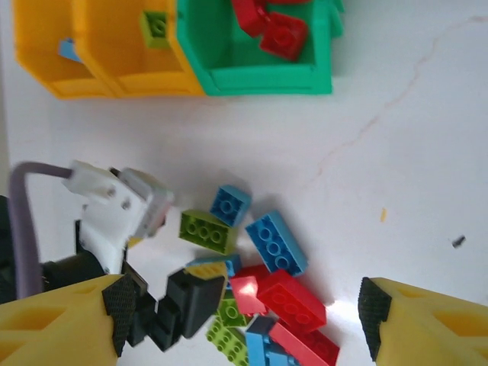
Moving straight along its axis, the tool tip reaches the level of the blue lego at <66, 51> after 34 cm.
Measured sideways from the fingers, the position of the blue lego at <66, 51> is 23 cm to the left.
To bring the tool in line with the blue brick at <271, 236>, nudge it right.
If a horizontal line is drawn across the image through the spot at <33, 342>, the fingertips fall above it.
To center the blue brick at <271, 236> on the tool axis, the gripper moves 3 cm to the right and 10 cm down.
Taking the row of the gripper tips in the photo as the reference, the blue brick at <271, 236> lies above it.
